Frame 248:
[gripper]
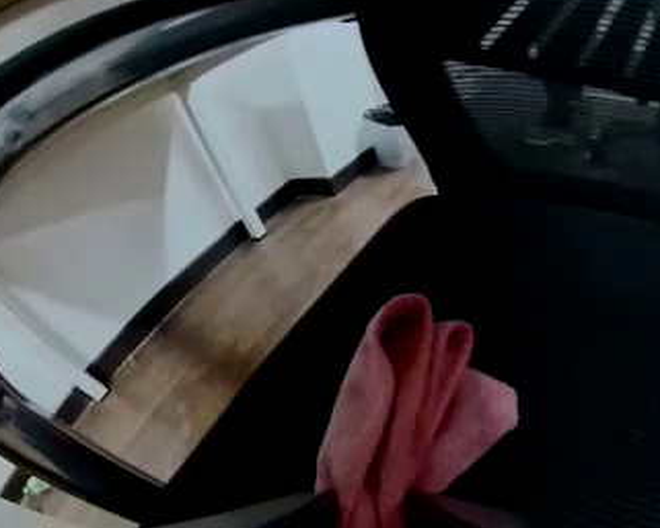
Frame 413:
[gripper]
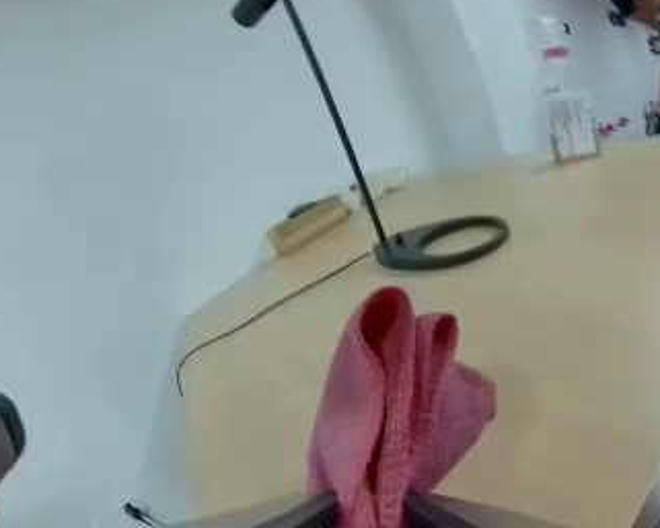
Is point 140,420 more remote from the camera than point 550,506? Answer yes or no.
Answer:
yes
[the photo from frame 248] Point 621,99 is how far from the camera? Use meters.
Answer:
0.145 m
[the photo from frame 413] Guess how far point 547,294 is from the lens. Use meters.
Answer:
0.225 m
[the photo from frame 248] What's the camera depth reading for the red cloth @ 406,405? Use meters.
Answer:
0.093 m
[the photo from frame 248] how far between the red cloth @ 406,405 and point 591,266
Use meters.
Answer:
0.174 m
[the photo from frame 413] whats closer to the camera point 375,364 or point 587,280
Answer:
point 375,364
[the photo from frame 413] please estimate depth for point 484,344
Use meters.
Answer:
0.213 m
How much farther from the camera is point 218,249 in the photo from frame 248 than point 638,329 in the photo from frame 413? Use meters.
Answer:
1.209 m
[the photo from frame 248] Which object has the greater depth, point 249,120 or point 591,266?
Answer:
point 249,120
